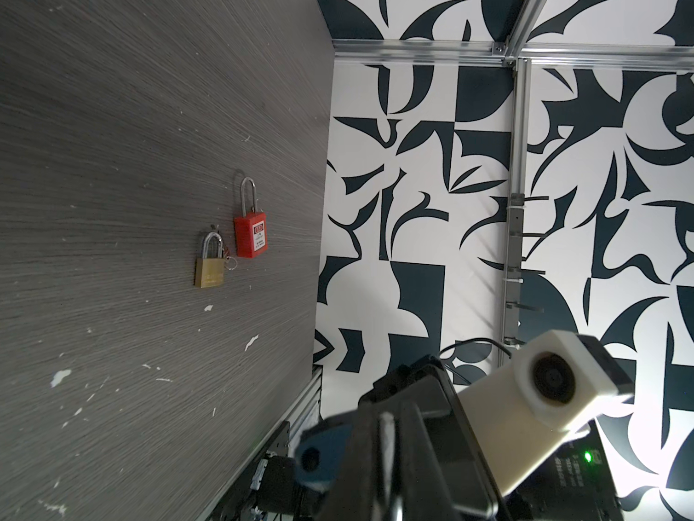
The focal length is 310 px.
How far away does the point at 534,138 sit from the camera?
669 mm

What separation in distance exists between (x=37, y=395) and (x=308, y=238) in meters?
0.45

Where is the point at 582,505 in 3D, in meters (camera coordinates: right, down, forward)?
(0.140, 0.136, 0.173)

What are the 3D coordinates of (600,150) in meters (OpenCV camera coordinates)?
(0.589, -0.238, 0.638)

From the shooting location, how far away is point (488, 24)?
2.020ft

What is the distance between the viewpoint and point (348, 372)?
779 millimetres

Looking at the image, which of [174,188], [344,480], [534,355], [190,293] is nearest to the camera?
[344,480]

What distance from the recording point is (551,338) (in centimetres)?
14.0

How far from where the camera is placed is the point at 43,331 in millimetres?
206

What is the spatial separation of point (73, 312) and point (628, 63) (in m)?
1.01

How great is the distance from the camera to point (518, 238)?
0.66 metres

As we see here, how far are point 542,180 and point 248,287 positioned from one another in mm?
665

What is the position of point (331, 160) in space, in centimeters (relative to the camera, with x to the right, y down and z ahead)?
(-3.3, -23.6, 77.5)

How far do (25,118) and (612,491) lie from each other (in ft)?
1.25

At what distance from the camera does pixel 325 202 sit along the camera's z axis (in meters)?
0.78

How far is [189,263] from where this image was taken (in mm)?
314

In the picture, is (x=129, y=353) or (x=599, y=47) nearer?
(x=129, y=353)

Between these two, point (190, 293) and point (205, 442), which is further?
point (205, 442)

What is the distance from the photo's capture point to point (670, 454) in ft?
2.04

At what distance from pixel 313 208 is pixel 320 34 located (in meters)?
0.32

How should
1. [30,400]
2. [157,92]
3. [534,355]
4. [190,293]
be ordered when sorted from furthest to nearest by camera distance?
[190,293]
[157,92]
[30,400]
[534,355]

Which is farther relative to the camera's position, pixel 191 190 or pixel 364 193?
pixel 364 193

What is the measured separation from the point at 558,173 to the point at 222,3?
2.326 feet
